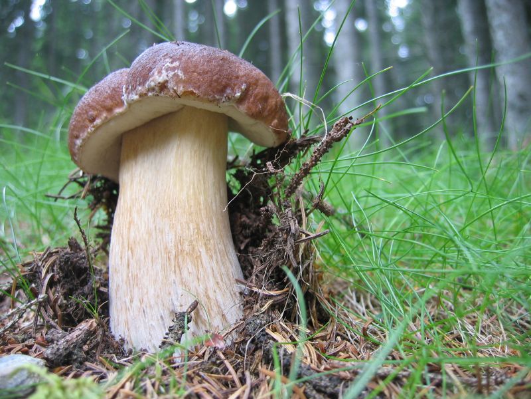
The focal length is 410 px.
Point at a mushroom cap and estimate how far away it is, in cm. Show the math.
Position in the image: (170, 94)
Endpoints: (70, 120), (271, 84)
Span in the image = √((271 − 70)² + (120 − 84)²) = 204 px
Physical span ≈ 9.2 cm
Distance = focal length × physical span ÷ span in the image = 410 × 9.2 ÷ 204 = 18.5 cm
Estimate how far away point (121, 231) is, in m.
0.209
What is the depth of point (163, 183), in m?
0.203
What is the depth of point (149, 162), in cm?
20.9
